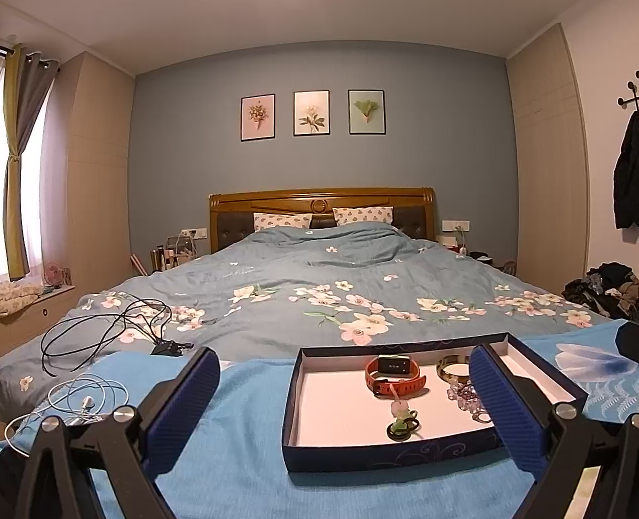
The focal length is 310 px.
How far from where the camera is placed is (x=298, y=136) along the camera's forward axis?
2.372 metres

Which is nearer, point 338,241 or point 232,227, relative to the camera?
point 338,241

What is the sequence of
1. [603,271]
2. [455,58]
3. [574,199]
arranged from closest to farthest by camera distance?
[603,271]
[574,199]
[455,58]

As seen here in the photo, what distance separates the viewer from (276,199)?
7.784 feet

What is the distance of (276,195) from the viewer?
238.7 centimetres

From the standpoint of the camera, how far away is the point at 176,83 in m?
2.351

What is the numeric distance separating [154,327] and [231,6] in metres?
2.178

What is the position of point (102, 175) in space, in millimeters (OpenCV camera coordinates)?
(-1932, -728, 2147)

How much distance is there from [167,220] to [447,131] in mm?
2567

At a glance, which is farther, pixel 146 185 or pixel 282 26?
pixel 146 185

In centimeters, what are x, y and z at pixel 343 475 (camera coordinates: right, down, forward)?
(1.6, 17.5, 20.5)

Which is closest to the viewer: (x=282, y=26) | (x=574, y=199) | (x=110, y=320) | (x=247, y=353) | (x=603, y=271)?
(x=247, y=353)

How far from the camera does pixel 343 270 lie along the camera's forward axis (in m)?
1.309

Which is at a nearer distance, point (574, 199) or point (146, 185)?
point (574, 199)

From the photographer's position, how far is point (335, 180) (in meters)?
2.409

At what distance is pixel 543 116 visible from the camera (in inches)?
69.70

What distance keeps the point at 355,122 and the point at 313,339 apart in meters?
2.164

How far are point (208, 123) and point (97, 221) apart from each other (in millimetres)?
1292

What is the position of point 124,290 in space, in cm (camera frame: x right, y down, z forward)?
(-79.5, 12.2, 106.5)

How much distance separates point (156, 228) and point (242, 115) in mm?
1271

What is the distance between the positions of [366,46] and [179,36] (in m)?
1.619

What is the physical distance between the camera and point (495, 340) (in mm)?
377

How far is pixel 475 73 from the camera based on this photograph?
2.175 metres
